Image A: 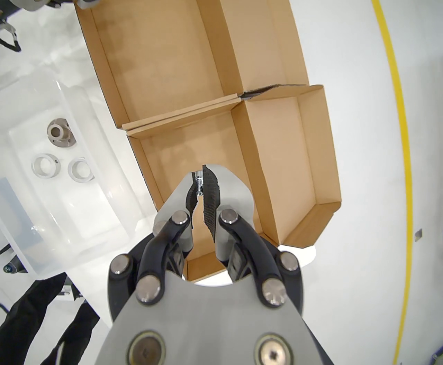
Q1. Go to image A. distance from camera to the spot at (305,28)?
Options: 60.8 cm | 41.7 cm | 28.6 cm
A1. 41.7 cm

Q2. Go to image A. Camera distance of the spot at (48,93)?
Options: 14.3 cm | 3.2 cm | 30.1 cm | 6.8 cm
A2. 30.1 cm

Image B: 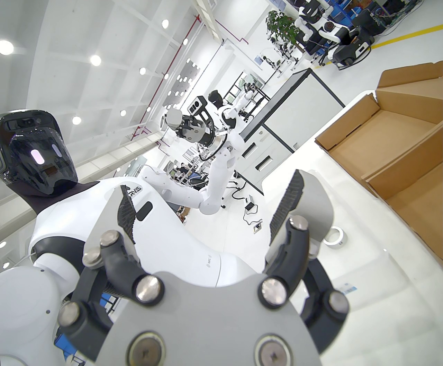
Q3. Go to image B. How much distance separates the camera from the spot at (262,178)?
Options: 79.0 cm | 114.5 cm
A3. 114.5 cm

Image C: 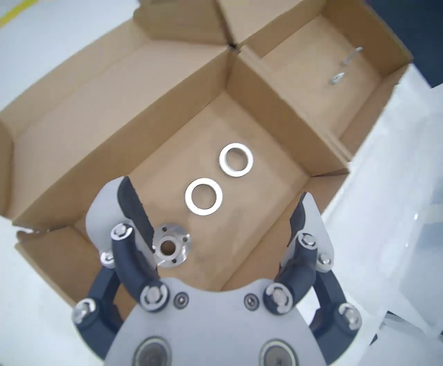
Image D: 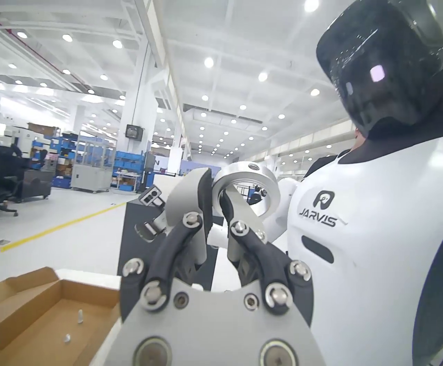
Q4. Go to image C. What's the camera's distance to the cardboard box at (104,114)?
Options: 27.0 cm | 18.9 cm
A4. 18.9 cm

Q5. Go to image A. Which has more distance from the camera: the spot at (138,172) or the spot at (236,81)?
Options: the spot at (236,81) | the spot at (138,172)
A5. the spot at (138,172)

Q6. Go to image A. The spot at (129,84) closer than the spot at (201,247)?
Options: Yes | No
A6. Yes

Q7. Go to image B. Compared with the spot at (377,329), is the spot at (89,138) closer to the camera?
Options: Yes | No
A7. No

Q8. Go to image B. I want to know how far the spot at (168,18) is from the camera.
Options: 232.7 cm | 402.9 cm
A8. 402.9 cm

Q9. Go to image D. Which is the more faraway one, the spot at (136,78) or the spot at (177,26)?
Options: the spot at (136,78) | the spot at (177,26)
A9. the spot at (136,78)

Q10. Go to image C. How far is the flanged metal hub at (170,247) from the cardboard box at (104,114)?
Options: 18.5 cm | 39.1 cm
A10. 18.5 cm

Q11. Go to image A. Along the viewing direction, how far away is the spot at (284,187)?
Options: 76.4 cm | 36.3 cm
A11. 36.3 cm

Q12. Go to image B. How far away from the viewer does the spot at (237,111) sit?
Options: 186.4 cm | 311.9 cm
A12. 186.4 cm

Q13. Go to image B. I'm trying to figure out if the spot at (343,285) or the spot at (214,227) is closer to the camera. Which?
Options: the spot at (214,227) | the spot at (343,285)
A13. the spot at (343,285)

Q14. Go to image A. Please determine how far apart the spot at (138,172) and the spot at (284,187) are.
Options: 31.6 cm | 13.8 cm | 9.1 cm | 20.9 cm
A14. 31.6 cm

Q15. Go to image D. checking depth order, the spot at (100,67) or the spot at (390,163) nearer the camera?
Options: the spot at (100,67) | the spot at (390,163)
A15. the spot at (390,163)

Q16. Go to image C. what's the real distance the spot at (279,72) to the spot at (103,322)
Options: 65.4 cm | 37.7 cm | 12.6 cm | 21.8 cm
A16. 37.7 cm

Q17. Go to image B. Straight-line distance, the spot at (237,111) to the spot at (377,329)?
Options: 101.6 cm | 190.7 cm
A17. 190.7 cm

